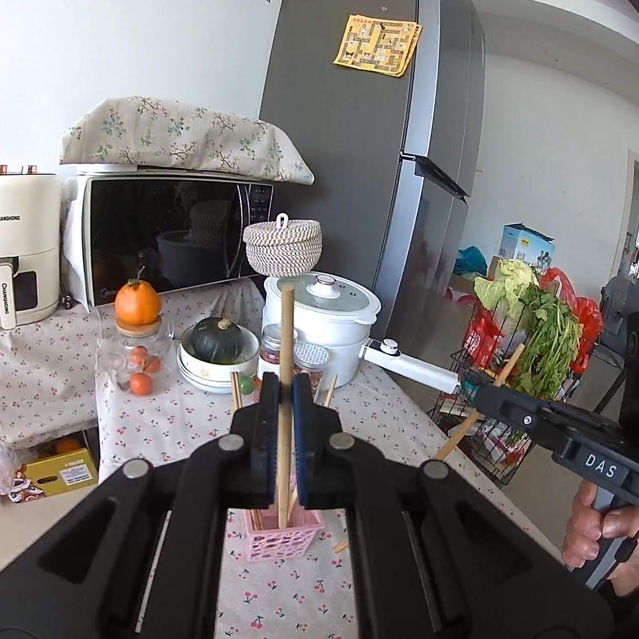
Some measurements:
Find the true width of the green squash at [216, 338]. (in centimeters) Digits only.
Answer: 10.0
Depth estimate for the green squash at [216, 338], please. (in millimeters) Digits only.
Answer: 541
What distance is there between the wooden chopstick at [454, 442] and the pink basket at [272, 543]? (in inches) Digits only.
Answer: 8.7
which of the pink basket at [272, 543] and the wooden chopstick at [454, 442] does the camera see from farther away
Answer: pink basket
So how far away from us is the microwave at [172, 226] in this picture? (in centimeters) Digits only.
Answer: 58.1
